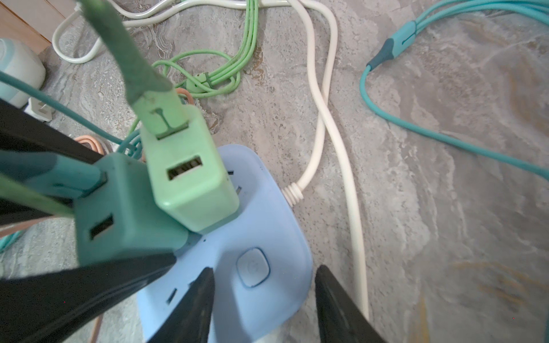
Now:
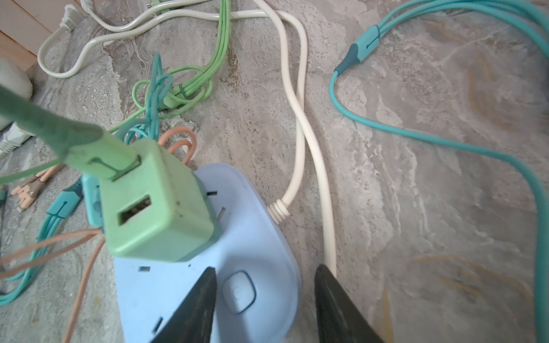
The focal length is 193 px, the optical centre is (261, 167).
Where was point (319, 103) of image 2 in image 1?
[350, 101]
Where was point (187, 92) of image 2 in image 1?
[213, 81]
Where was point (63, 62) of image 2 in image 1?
[78, 47]
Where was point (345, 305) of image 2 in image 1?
on the gripper
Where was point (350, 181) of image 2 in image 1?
[384, 182]
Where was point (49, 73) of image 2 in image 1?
[64, 57]
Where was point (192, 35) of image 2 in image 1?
[214, 25]
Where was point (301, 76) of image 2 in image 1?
[328, 71]
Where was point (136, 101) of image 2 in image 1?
hidden
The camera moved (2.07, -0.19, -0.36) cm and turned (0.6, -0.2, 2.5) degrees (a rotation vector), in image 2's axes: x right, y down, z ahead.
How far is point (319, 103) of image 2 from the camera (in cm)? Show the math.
Same point in image 1: (350, 101)
Lens distortion: small
Corrected for the turn = (350, 101) rotated by (-0.6, 0.2, -2.5) degrees = (348, 99)
Disparity in x = 348 − 319 = 29 px
Pixels from centre = 348 − 261 = 87 px
Depth = (focal length × move right − pixels from centre × move ahead) ÷ disparity = (193 × 2.07 − 87 × (-0.36)) ÷ 29 = (399.51 − (-31.32)) ÷ 29 = 430.83 ÷ 29 = 14.9 cm
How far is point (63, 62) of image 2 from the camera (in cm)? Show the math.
Same point in image 1: (78, 47)
Lens distortion: small, but non-square pixels can throw off triangulation
Depth ≈ 28.1 cm
